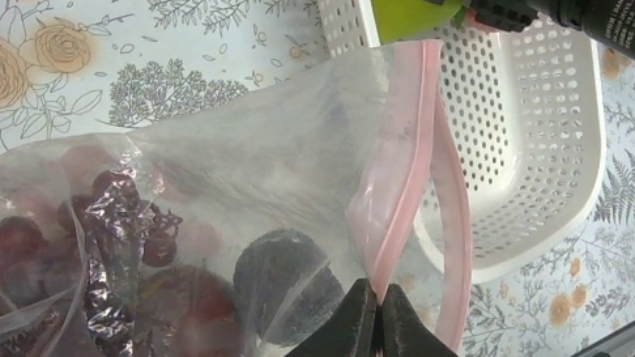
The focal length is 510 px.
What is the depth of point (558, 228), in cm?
43.7
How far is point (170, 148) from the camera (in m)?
0.320
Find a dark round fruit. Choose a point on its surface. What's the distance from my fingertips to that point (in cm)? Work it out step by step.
Where the fingertips would meet: at (378, 293), depth: about 14.9 cm
Dark round fruit: at (17, 238), depth: about 27.5 cm
Ahead = object depth - fingertip depth = 27.5 - 14.9 = 12.6 cm
Right of the fingertips: about -19.7 cm
Down from the fingertips: about -1.4 cm
Straight-line distance = sqrt(ahead^2 + right^2 + down^2) = sqrt(12.6^2 + (-19.7)^2 + (-1.4)^2) = 23.4 cm
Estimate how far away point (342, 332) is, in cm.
10.1
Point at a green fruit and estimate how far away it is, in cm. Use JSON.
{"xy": [403, 16], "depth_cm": 37.4}
